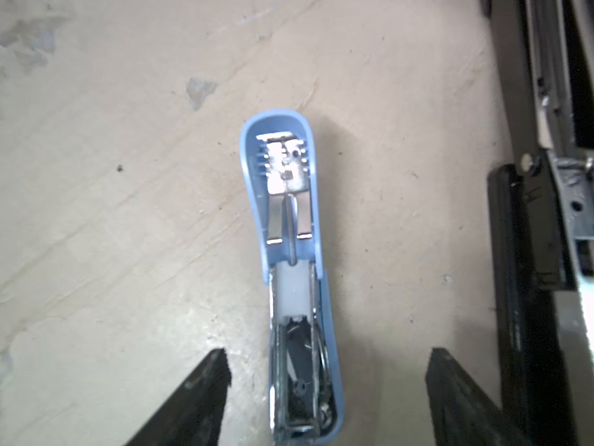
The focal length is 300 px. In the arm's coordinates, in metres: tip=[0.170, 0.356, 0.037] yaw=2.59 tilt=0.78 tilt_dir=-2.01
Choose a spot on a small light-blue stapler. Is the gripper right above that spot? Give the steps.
Small light-blue stapler: pixel (293, 253)
Where the gripper would land: (329, 360)
Error right in the picture ≈ -0.013 m
Error up in the picture ≈ 0.035 m
Picture right, in the arm's axes = (cos(yaw), sin(yaw)) = (cos(2.59), sin(2.59)) = (-0.852, 0.524)
Picture up, in the arm's axes = (-sin(yaw), cos(yaw)) = (-0.524, -0.852)
Move = error right × picture right + error up × picture up = -0.013 × (-0.852, 0.524) + 0.035 × (-0.524, -0.852) = (-0.007, -0.037) m
Goal = tip + move = (0.170, 0.356) + (-0.007, -0.037) = (0.163, 0.319) m
Length of the move = √((-0.007)² + (-0.037)²) = 0.038 m
Lined up (within 0.02 m)? 0.038 ≥ 0.02, so no
